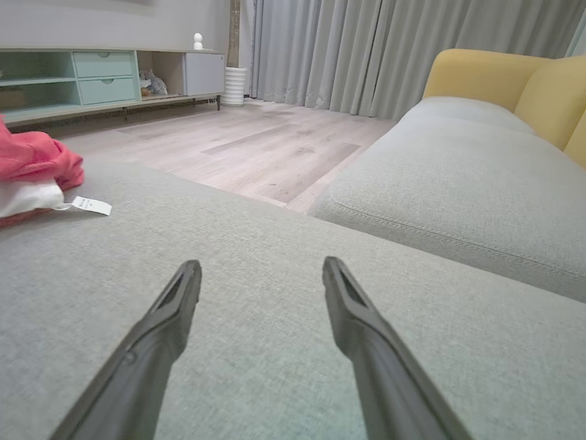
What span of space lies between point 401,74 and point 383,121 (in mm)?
483

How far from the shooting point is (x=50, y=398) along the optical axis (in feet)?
0.407

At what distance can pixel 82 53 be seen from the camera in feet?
5.474

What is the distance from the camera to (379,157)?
26.73 inches

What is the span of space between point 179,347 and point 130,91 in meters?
2.392

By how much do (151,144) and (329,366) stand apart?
1937 millimetres

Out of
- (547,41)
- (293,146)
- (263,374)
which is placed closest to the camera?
(263,374)

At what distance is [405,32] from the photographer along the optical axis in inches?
122.71

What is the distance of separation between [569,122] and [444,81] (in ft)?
4.451

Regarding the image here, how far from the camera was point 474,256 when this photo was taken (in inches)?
16.86

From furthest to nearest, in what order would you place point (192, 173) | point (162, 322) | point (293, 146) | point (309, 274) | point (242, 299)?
point (293, 146) → point (192, 173) → point (309, 274) → point (242, 299) → point (162, 322)

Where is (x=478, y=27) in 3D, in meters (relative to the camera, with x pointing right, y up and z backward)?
(1.619, 1.690, -2.909)

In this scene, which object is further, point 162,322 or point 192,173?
point 192,173

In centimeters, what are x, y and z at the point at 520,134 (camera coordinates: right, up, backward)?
(77.2, 28.8, -112.6)

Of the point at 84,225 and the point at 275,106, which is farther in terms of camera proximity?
the point at 275,106

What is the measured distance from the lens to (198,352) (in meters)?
0.157

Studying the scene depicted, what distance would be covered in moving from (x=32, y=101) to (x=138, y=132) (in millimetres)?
646

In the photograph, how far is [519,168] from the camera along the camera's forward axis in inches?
26.57

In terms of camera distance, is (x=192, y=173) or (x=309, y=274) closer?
(x=309, y=274)

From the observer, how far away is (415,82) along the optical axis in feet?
10.597

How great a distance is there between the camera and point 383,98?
11.092 ft

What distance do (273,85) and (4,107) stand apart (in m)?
2.787

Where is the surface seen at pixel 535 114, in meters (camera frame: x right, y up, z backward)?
(1.224, 0.532, -1.681)
